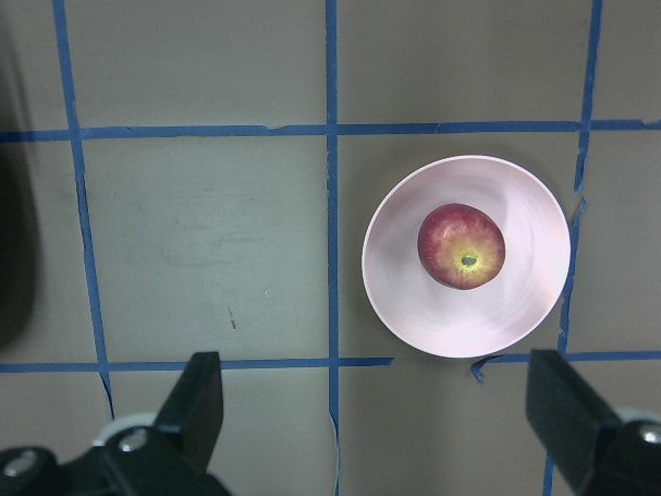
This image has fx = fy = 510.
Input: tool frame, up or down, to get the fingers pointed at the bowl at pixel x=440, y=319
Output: down
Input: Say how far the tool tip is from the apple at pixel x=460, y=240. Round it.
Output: 11 in
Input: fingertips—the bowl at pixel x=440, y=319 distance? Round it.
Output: 14 in
